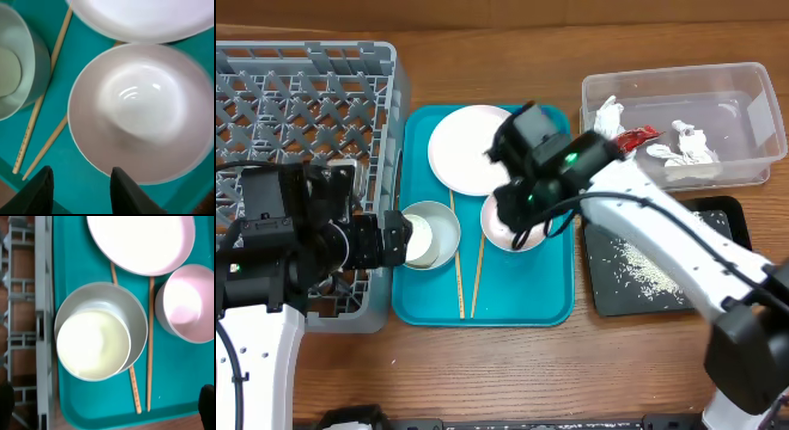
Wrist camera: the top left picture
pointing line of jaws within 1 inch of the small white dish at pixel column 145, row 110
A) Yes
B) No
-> B) No
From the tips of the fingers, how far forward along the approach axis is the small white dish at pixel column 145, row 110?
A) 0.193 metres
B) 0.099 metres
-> B) 0.099 metres
